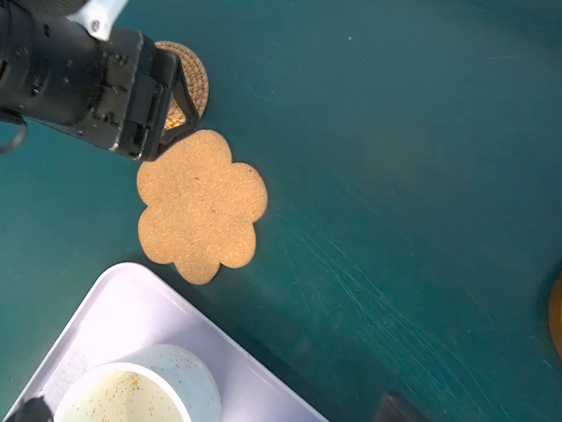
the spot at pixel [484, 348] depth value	27.8 centimeters
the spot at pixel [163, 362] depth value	20.1 centimeters
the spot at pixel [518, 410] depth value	27.1 centimeters
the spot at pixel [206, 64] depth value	32.6 centimeters
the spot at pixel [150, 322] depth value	27.4 centimeters
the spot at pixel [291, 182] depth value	30.2 centimeters
